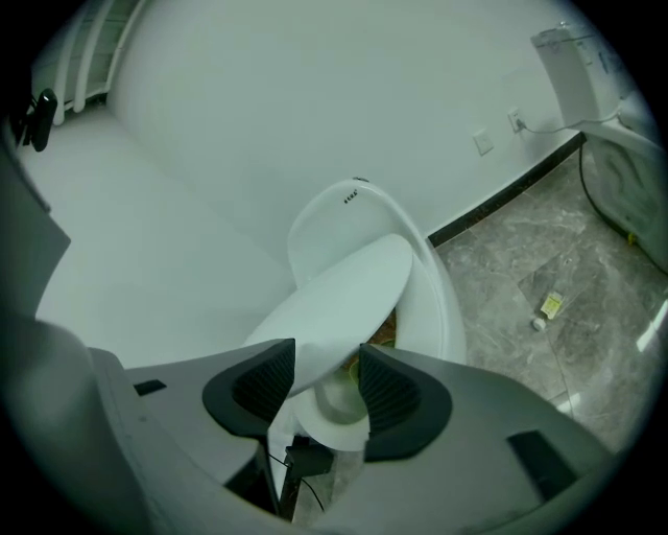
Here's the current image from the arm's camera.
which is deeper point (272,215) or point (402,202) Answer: point (272,215)
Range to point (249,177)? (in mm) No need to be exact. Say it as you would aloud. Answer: six hundred twenty-one millimetres
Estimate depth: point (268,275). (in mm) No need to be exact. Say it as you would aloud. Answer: eight hundred sixty-six millimetres
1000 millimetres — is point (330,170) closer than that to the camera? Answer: yes
